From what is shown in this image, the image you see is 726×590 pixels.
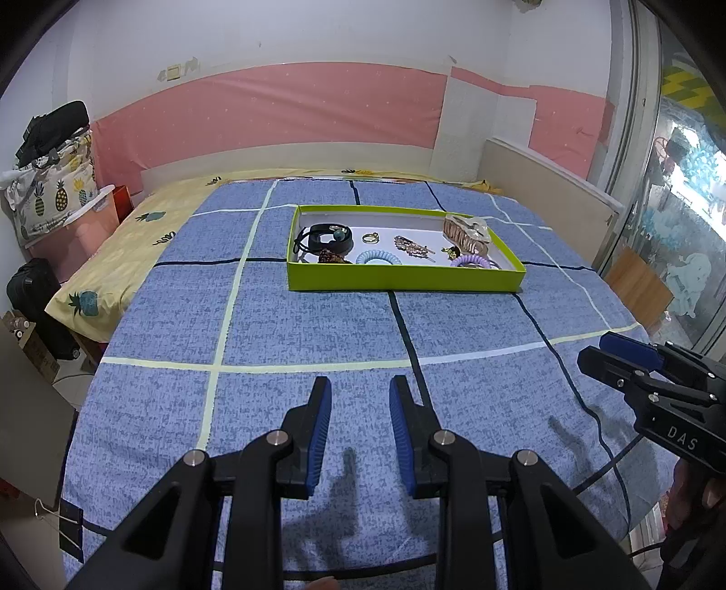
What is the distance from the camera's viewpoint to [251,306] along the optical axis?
25.6 centimetres

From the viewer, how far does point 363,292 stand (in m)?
0.281

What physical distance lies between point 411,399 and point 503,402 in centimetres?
14.5

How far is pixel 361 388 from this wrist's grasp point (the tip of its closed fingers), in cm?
7.4

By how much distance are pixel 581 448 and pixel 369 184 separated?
1.782 feet

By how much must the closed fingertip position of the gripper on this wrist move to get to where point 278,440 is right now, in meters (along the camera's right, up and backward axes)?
(-0.024, -0.003, 0.057)

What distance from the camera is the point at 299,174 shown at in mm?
1311

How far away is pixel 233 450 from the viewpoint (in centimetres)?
15.4

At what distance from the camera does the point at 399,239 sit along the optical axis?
359 mm

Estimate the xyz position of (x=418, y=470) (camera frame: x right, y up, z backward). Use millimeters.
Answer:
(17, -44, -68)

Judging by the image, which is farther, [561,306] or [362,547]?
[561,306]

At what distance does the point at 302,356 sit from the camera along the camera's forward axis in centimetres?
21.8

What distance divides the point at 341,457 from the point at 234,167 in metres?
1.575

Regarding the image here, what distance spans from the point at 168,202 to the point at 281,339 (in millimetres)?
1328

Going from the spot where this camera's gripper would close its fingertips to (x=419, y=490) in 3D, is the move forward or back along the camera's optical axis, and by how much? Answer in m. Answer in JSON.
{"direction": "back", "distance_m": 0.066}

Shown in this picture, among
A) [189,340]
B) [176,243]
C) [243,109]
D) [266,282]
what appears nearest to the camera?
[189,340]

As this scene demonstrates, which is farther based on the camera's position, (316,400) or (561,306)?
(561,306)

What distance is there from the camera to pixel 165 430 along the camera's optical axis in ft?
0.500

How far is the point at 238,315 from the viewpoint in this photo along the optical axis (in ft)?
0.807

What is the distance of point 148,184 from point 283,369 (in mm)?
1770

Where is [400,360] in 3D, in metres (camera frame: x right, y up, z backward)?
(0.034, -0.039, -0.223)

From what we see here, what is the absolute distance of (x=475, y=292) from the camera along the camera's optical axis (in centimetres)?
30.2

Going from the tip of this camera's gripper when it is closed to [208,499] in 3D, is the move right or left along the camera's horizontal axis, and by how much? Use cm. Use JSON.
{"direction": "left", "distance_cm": 4.0}

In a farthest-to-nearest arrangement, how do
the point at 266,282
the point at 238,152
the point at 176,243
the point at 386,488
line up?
the point at 238,152 > the point at 176,243 > the point at 266,282 > the point at 386,488

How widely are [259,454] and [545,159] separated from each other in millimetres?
1388

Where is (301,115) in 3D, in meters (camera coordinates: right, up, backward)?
(-0.290, 0.997, -1.145)

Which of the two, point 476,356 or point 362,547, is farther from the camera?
point 476,356
